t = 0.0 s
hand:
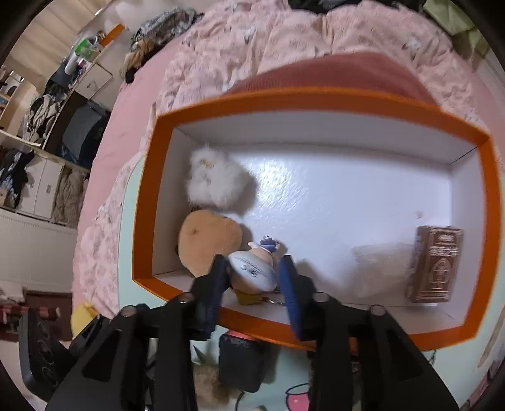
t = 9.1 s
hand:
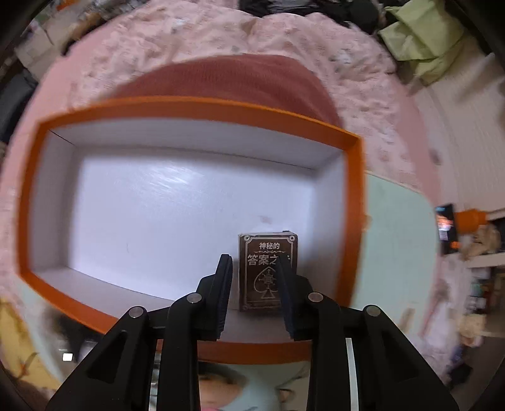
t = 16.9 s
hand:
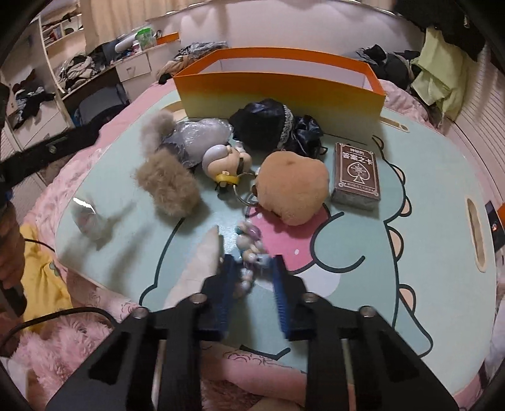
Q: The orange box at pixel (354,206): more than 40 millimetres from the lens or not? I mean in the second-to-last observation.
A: yes
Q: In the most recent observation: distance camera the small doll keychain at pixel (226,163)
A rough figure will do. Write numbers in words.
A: one hundred forty-two millimetres
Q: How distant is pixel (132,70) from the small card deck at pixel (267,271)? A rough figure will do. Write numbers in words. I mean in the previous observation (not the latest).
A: four hundred sixty-one millimetres
